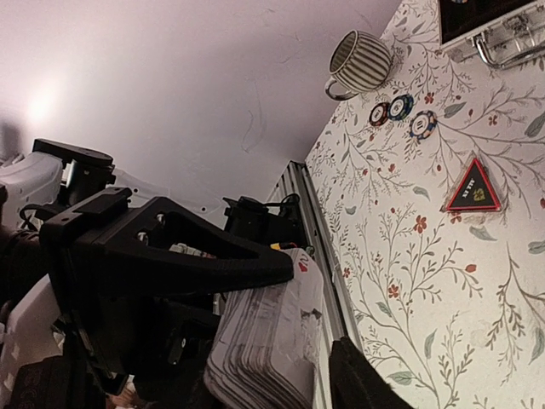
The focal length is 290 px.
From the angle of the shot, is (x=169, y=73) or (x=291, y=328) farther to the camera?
(x=169, y=73)

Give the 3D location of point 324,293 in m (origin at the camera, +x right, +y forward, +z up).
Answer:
(0.073, 0.405, -0.131)

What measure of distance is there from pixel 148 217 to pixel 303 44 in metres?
0.538

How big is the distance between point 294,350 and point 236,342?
19 millimetres

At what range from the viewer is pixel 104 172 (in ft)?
1.197

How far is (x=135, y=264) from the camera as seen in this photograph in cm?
9.4

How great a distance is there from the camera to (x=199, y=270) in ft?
0.337

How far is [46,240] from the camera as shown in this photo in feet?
0.294

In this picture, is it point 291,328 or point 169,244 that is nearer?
point 291,328

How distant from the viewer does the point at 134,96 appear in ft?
1.861

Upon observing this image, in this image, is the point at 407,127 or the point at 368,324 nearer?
the point at 368,324

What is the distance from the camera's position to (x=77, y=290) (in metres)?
0.095

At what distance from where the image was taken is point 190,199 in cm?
74.4

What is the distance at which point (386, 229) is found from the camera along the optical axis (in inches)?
12.97

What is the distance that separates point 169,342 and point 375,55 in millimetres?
442

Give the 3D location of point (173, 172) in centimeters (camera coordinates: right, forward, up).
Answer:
(-25.2, 69.7, 7.7)

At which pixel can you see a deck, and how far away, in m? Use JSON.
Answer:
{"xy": [265, 342], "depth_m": 0.084}

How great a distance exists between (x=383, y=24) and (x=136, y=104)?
0.568 m
